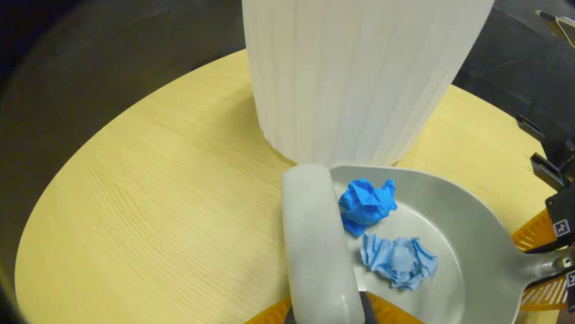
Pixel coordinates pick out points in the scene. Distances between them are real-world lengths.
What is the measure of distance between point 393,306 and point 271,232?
0.559ft

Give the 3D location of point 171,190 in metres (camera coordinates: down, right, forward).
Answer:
(0.037, -0.163, 0.291)

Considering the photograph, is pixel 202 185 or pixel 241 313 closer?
pixel 241 313

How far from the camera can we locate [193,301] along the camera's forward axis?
19.1 cm

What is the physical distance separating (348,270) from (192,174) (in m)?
0.26

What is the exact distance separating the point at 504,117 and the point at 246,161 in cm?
68.2

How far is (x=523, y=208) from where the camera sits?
22.0 cm

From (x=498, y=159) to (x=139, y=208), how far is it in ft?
1.98

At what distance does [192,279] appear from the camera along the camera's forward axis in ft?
0.68

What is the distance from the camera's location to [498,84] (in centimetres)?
58.1

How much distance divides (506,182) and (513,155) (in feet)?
0.43

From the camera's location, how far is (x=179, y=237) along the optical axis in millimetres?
244

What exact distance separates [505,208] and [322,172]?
0.31 metres

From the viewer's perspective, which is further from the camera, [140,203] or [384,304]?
[140,203]

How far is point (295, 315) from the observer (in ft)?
0.32

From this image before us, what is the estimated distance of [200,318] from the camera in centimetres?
17.7

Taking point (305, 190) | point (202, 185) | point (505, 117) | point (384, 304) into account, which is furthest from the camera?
point (505, 117)

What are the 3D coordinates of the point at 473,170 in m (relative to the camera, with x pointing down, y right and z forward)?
(0.003, 0.285, 0.275)

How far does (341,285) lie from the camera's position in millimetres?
100

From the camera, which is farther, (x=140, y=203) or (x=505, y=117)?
(x=505, y=117)

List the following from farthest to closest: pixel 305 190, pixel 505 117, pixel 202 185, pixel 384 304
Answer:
pixel 505 117 → pixel 202 185 → pixel 305 190 → pixel 384 304

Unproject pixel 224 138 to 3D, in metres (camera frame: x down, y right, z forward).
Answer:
(-0.045, -0.100, 0.356)

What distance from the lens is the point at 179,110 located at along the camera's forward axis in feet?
1.28
